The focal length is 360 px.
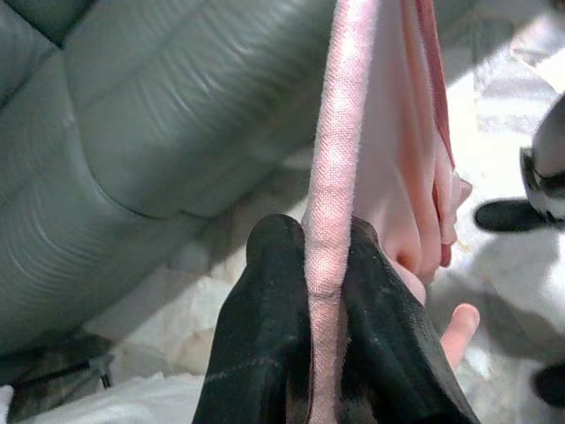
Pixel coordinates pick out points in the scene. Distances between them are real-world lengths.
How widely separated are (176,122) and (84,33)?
455mm

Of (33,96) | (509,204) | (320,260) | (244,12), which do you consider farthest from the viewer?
(33,96)

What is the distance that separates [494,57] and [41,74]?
1.058m

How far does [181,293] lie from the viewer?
1.008 metres

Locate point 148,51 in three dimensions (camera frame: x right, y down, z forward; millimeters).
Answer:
(-257, -301, 668)

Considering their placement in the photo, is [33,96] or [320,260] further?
[33,96]

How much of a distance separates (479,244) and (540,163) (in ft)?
1.157

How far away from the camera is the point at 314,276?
6.7 centimetres

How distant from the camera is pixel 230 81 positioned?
563 millimetres

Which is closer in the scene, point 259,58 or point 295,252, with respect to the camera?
point 295,252

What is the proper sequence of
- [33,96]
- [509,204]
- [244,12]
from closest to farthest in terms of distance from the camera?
[244,12] < [509,204] < [33,96]

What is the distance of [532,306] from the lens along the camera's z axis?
2.144 ft

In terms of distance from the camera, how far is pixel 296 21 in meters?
0.533

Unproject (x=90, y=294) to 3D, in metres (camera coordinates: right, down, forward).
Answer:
(-0.452, 0.193, 0.824)

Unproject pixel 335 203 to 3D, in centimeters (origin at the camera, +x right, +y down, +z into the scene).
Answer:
(0.9, -0.1, 6.6)

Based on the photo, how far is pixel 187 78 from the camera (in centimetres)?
57.6

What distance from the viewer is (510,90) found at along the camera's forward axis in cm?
75.3

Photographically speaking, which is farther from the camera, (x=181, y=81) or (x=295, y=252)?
(x=181, y=81)

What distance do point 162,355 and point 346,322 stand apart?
106.5cm

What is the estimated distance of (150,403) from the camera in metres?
0.726

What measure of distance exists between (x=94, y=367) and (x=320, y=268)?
3.953ft

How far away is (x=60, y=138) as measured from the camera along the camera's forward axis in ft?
2.356
